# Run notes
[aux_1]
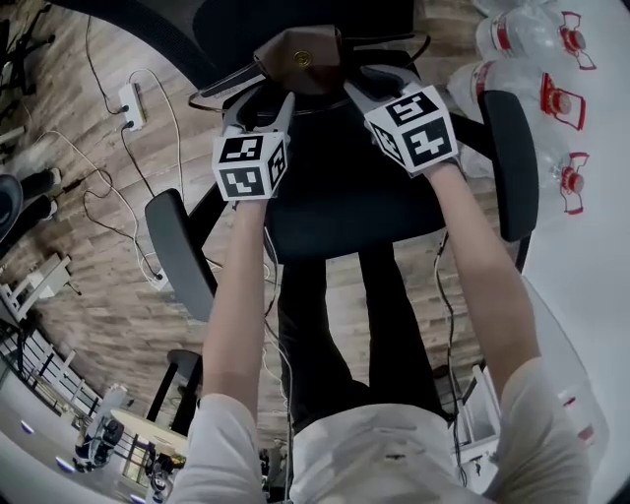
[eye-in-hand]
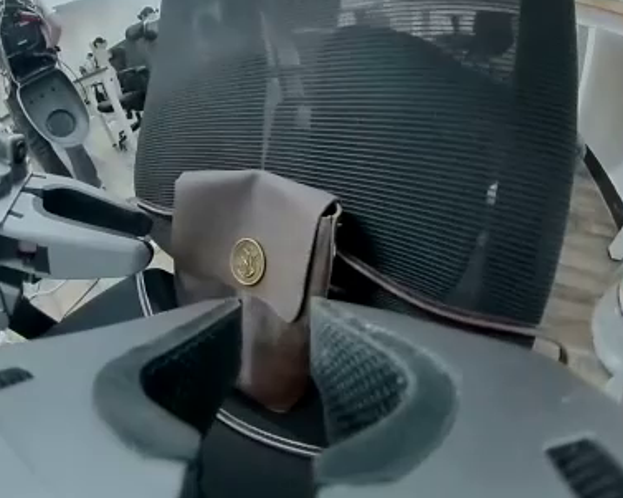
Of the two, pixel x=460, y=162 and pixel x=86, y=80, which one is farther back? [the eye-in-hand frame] Pixel x=86, y=80
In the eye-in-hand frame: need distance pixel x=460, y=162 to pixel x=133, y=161 216.4 cm
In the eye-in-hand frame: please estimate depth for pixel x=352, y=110 16.3 cm
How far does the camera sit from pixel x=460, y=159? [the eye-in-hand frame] 14.3 cm
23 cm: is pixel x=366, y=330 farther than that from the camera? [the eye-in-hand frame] No
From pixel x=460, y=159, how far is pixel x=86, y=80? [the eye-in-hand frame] 213.4 cm
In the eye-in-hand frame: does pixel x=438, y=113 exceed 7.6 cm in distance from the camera Yes
